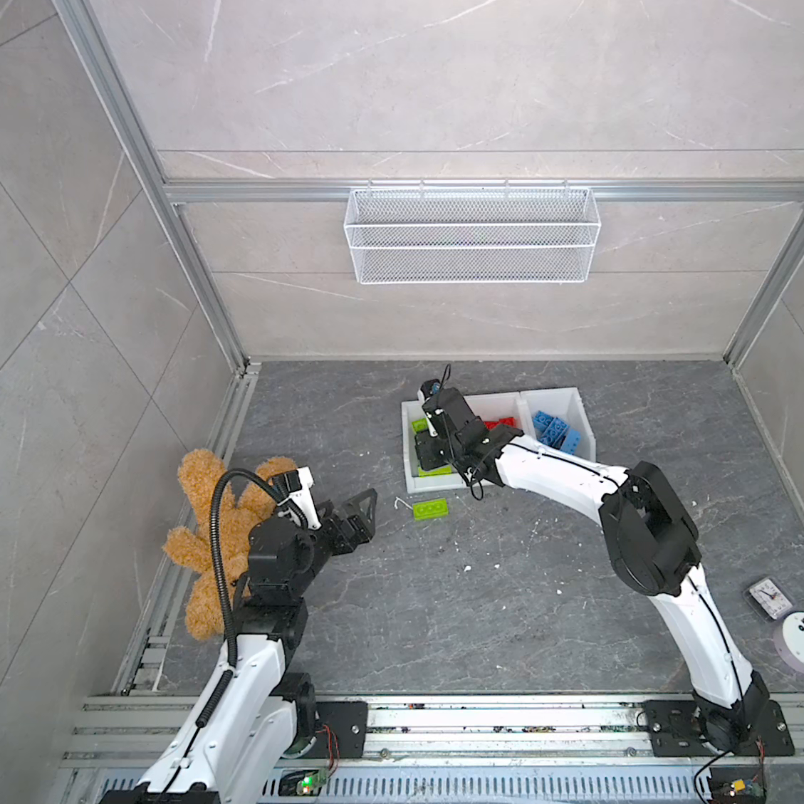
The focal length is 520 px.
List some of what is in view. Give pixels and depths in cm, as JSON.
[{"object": "green lego brick", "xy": [439, 508], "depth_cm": 97.8}]
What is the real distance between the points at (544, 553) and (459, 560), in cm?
15.3
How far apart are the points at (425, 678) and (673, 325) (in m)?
0.91
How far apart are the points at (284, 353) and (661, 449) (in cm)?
89.5
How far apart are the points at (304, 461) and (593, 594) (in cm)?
60.4
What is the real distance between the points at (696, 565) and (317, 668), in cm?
58.3
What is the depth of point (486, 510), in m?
0.98
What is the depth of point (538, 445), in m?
0.69
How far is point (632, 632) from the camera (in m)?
0.84
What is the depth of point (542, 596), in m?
0.89
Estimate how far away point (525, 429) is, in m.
1.01
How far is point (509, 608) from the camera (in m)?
0.87
